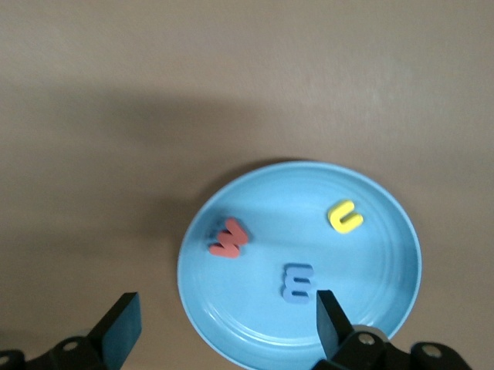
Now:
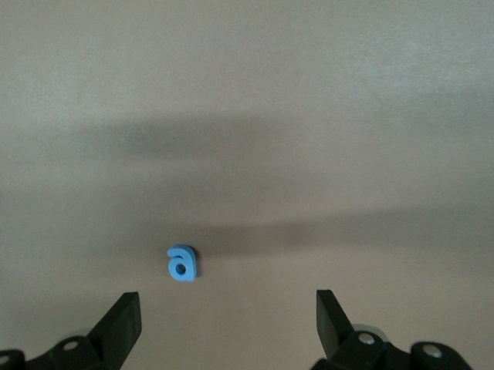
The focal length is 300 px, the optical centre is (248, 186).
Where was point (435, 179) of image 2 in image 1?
[85, 190]
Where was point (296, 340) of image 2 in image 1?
out of view
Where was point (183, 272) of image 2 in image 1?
out of view
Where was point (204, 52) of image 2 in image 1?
out of view
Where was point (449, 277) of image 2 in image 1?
[102, 281]
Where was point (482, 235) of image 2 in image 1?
[127, 248]
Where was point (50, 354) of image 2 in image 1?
on the gripper
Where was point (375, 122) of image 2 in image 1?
[30, 128]
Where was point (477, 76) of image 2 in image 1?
[114, 107]
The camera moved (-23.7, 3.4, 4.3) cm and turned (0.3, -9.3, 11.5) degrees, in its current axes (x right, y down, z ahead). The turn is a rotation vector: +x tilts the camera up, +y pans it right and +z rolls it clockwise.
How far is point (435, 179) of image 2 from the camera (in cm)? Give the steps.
Same point in image 1: (85, 190)
Lens distortion: small
Without the rotation = (85, 190) rotated by (-0.3, 9.3, -11.5) degrees = (147, 217)
Parallax in x = 147 - 435 = -288 px
Pixels from centre = 147 - 248 = -101 px
Depth = (focal length * move right - pixels from centre * move ahead) / parallax = (300 * (-23.7) - (-101) * 4.3) / (-288) = (-7110 - (-434.3)) / (-288) = -6675.7 / (-288) = 23.2 cm
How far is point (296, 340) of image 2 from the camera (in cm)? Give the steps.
Same point in image 1: out of view, so can't triangulate
Depth: about 28.3 cm
